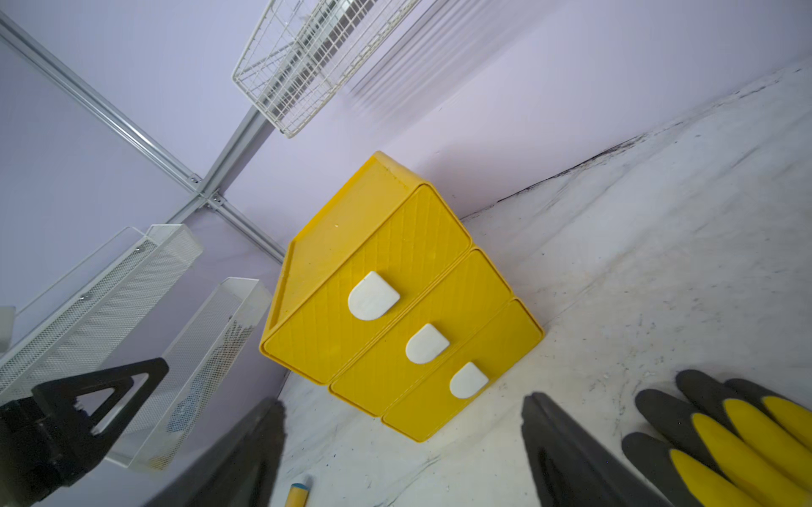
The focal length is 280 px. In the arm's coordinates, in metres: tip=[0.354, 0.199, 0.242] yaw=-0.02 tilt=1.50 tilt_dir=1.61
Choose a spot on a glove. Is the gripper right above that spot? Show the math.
Glove: pixel (734, 456)
Where the gripper would land: below the image
Gap right in the image ≈ 0.092 m
Gap up in the image ≈ 0.029 m
Image right, in the arm's axes = (cos(yaw), sin(yaw)) = (cos(-0.02), sin(-0.02)) = (1.000, -0.020)
Image up, in the arm's axes = (-sin(yaw), cos(yaw)) = (0.020, 1.000)
Move = gap right × image right + gap up × image up = 0.092 × (1.000, -0.020) + 0.029 × (0.020, 1.000) = (0.093, 0.027) m
New position = tip + move = (0.354, 0.199) + (0.093, 0.027) = (0.447, 0.226) m
Length of the move = √(0.093² + 0.027²) = 0.097 m
Lined up (within 0.02 m)? 0.097 ≥ 0.02, so no
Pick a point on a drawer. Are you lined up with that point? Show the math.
Drawer: pixel (511, 333)
Where the gripper would land: below the image
Gap right in the image ≈ 0.003 m
Gap up in the image ≈ 0.154 m
Image right, in the arm's axes = (cos(yaw), sin(yaw)) = (cos(-0.02), sin(-0.02)) = (1.000, -0.020)
Image up, in the arm's axes = (-sin(yaw), cos(yaw)) = (0.020, 1.000)
Move = gap right × image right + gap up × image up = 0.003 × (1.000, -0.020) + 0.154 × (0.020, 1.000) = (0.006, 0.154) m
New position = tip + move = (0.354, 0.199) + (0.006, 0.154) = (0.360, 0.353) m
Length of the move = √(0.006² + 0.154²) = 0.154 m
Lined up (within 0.02 m)? 0.154 ≥ 0.02, so no
